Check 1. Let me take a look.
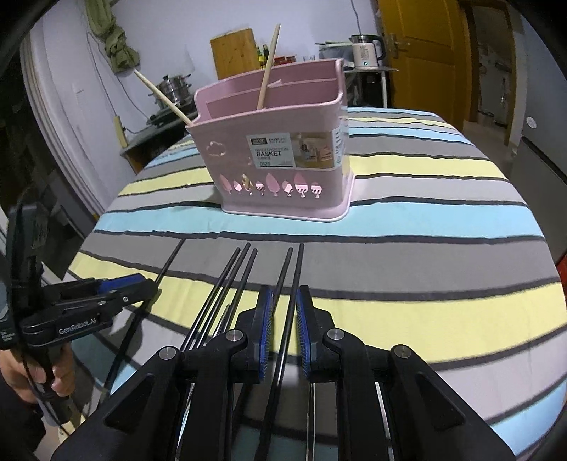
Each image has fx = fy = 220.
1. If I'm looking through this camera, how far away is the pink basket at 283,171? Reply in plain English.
Estimated at 181 millimeters.
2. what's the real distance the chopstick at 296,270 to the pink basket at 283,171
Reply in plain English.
Estimated: 84 millimeters.
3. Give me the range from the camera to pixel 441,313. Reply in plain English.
Close to 116 millimeters.
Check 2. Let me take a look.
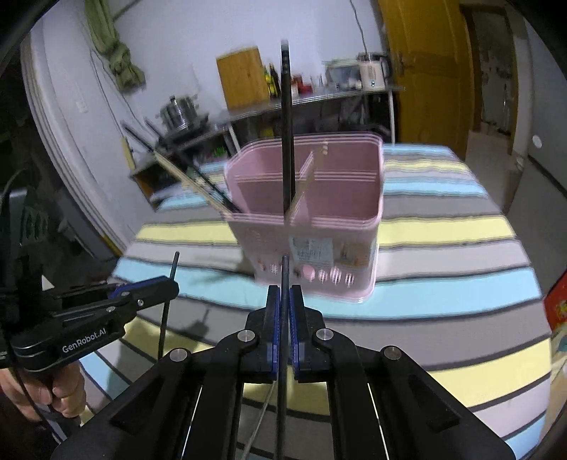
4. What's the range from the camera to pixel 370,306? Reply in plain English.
That's 208 millimeters.
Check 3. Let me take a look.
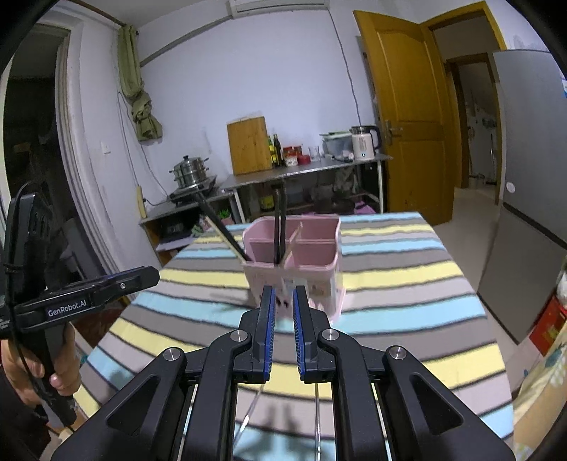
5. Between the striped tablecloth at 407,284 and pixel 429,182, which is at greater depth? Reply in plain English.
Pixel 429,182 is further.
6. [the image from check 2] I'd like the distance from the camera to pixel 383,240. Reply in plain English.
Pixel 383,240 sits about 262 millimeters away.
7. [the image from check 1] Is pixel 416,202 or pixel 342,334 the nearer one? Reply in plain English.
It looks like pixel 342,334 is nearer.
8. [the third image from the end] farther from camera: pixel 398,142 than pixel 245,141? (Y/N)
Y.
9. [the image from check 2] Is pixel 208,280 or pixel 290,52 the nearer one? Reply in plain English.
Pixel 208,280, I think.
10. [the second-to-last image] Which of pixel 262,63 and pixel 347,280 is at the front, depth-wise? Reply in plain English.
Pixel 347,280 is closer.
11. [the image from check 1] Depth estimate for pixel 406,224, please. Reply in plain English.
Maybe 173 millimeters.
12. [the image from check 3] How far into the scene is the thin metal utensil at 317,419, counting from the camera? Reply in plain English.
184 millimeters.
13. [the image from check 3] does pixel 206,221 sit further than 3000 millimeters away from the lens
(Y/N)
N.
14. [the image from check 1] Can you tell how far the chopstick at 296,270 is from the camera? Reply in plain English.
Looks like 173 millimeters.
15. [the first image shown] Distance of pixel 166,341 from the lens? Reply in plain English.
The camera is 152 millimeters from pixel 166,341.
